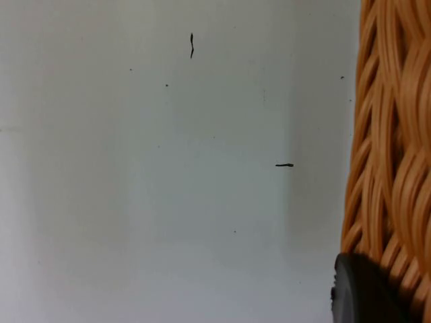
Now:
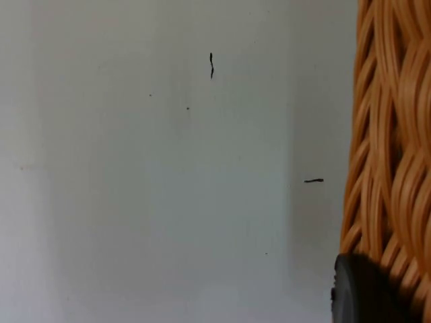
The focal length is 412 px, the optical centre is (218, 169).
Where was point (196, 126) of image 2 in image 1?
[174, 103]
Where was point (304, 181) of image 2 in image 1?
[275, 165]
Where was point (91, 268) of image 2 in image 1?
[64, 234]
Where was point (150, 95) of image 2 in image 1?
[130, 69]
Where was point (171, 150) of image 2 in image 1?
[148, 125]
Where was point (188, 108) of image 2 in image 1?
[166, 85]
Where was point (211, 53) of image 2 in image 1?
[191, 33]
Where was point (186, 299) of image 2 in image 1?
[155, 271]
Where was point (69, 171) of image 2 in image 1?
[47, 137]
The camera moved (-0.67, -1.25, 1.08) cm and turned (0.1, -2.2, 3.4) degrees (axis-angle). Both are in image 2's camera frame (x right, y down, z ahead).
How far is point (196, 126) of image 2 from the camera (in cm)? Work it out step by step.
In image 1: (174, 103)
Lens distortion: small
Without the rotation = (174, 103) rotated by (-0.1, 2.2, -3.4) degrees = (186, 106)
Disparity in y = 106 - 126 = -20 px
Pixels from centre = 106 - 169 = -63 px
Depth = (focal length · move down - pixels from centre · move ahead) / disparity = (412 · (-1.25) - (-63) · 1.08) / (-20) = (-515 - (-68.04)) / (-20) = -446.96 / (-20) = 22.3 cm
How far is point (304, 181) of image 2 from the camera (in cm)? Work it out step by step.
In image 1: (275, 165)
Lens distortion: small
Without the rotation = (275, 165) rotated by (-0.1, 2.2, -3.4) degrees = (291, 162)
Disparity in y = 162 - 181 = -19 px
Pixels from centre = 162 - 169 = -7 px
Depth = (focal length · move down - pixels from centre · move ahead) / disparity = (412 · (-1.25) - (-7) · 1.08) / (-19) = (-515 - (-7.56)) / (-19) = -507.44 / (-19) = 26.7 cm
